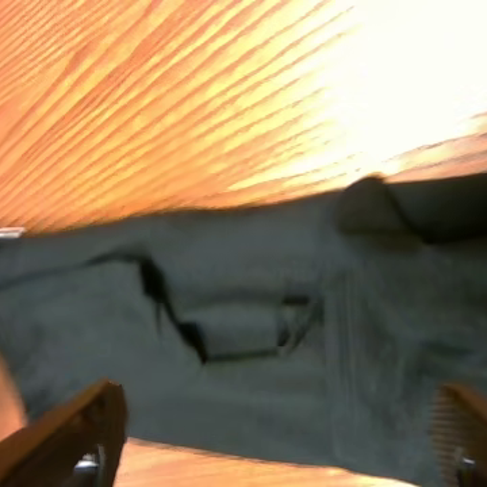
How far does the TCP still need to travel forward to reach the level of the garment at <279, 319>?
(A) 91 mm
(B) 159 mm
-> (B)
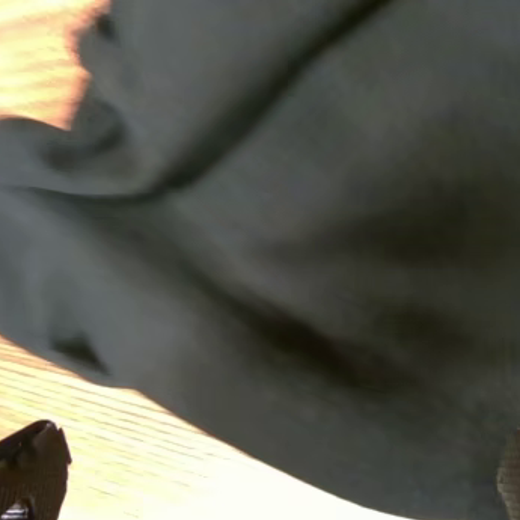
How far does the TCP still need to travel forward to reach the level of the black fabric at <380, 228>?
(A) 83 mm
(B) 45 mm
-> (A)
